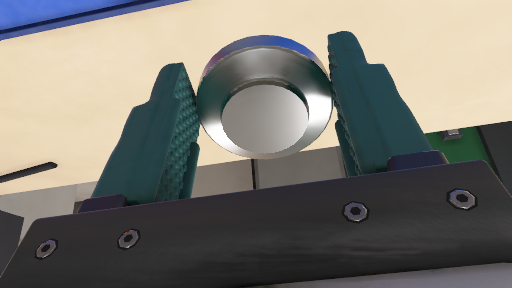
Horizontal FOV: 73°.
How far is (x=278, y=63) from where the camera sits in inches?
5.24

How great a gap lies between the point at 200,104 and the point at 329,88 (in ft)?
0.179

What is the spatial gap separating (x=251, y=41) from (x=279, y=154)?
5.6 cm

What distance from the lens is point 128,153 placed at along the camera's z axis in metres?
0.103

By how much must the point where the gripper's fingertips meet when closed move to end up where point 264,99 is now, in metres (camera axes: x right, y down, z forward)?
(0.002, 0.012, -0.014)

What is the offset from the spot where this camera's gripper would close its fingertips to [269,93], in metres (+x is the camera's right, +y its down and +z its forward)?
(0.004, 0.010, -0.016)

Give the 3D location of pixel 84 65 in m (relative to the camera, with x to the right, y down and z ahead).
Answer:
(-0.325, -0.149, 0.653)

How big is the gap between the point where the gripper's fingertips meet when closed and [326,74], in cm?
2.9

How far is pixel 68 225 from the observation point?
0.073 m

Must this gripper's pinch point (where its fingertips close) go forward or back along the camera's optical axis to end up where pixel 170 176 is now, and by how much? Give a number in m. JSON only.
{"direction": "back", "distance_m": 0.037}

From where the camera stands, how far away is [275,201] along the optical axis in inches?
2.62

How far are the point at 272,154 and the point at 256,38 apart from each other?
55mm

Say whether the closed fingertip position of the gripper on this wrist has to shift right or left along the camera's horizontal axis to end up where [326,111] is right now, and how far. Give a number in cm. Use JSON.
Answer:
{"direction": "right", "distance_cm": 2.9}

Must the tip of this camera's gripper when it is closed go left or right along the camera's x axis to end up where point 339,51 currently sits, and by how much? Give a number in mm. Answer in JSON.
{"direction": "right", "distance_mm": 29}

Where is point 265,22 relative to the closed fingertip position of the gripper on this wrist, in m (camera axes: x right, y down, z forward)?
(0.015, -0.179, 0.441)

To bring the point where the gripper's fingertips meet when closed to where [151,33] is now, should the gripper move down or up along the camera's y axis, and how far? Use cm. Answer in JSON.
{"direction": "up", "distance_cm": 16.1}

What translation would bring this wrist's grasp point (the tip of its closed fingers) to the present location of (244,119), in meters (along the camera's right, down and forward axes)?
(-0.006, 0.019, -0.007)

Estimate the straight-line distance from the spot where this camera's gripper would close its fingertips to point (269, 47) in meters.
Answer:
0.021

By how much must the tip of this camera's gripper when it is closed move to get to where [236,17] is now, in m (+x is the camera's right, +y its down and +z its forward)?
(-0.034, -0.182, 0.426)

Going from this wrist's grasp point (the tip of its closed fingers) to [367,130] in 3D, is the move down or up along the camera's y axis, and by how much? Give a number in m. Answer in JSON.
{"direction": "down", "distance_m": 0.026}
